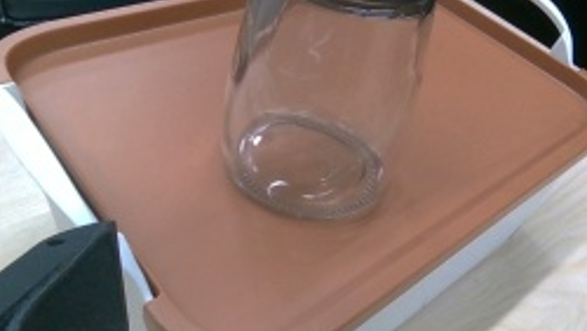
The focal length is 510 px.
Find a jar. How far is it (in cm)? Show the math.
Pixel: (327, 102)
Edges: (240, 37), (417, 82)
Apparent span = √((417 − 240)² + (82 − 37)²) = 183 px
Real span ≈ 5.8 cm
Distance from the camera = focal length × real span ÷ apparent span = 510 × 5.8 ÷ 183 = 16.2 cm
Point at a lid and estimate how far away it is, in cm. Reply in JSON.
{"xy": [163, 146], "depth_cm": 19.1}
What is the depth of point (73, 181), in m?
0.169
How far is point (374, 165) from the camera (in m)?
0.184
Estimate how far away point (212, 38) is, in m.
0.246
